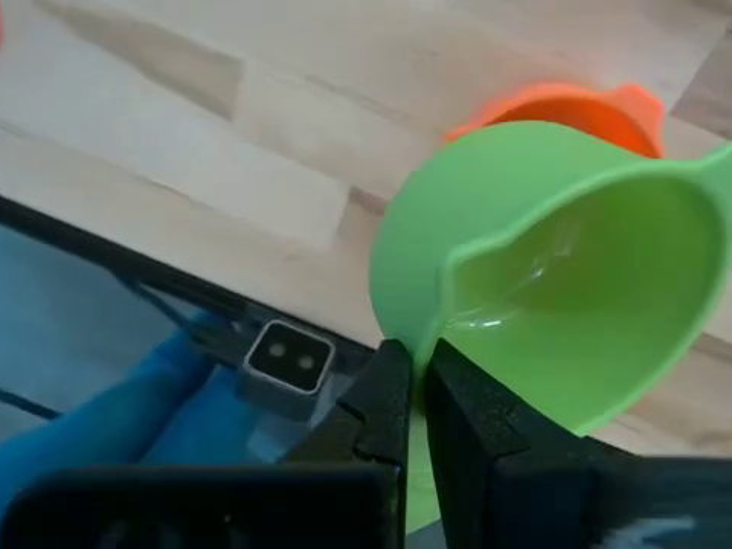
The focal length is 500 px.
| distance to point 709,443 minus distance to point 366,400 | 0.221 m |
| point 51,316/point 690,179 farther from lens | Point 51,316 |
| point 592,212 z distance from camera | 0.144 m |
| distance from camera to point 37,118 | 0.278 m |
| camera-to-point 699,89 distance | 0.208 m |
